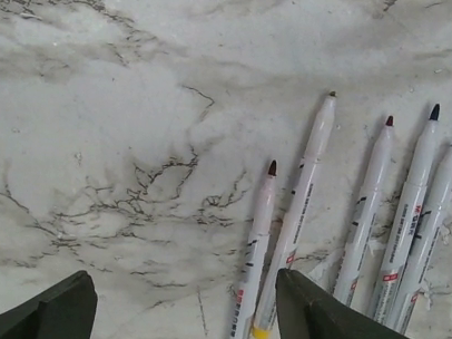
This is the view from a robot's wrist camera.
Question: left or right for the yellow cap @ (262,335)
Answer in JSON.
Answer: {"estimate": "right"}

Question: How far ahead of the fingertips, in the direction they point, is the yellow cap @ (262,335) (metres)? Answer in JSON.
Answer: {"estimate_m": 0.022}

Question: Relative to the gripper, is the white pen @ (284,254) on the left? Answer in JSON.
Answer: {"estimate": false}

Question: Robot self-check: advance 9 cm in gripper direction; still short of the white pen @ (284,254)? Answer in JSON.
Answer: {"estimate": false}

